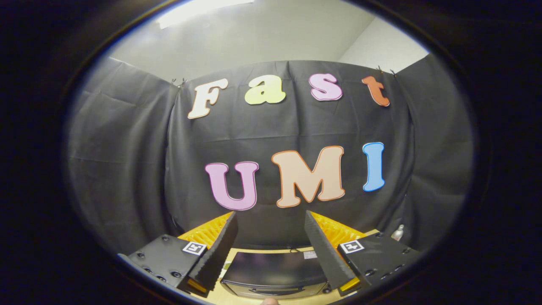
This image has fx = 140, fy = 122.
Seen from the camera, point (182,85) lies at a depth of 78.2 cm.
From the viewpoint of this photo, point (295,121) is 65.7 cm away.
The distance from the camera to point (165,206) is 65.8 cm.
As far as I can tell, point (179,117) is 72.7 cm from the camera.
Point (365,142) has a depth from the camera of 63.2 cm.
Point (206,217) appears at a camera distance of 65.0 cm.
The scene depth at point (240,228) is 63.0 cm.
